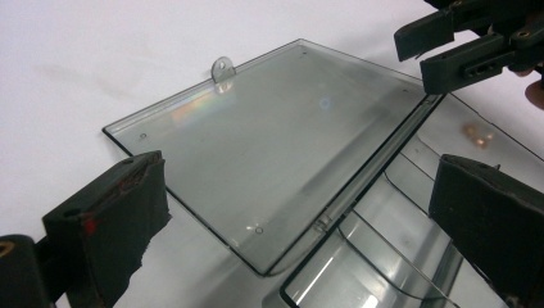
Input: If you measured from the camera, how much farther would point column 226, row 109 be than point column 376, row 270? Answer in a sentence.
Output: Relative to point column 376, row 270, point column 226, row 109 is further back by 1.6 in.
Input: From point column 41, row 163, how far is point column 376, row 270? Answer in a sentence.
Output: The estimated distance from point column 376, row 270 to point column 41, row 163 is 7.2 in.
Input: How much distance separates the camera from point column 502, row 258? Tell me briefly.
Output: Point column 502, row 258 sits 2.5 in from the camera.
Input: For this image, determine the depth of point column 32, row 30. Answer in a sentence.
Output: In camera coordinates, point column 32, row 30 has a depth of 7.4 in.
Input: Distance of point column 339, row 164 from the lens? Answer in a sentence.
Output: From the viewpoint of this photo, point column 339, row 164 is 7.4 in away.
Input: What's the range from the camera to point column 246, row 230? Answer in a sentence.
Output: The image puts point column 246, row 230 at a depth of 5.8 in.
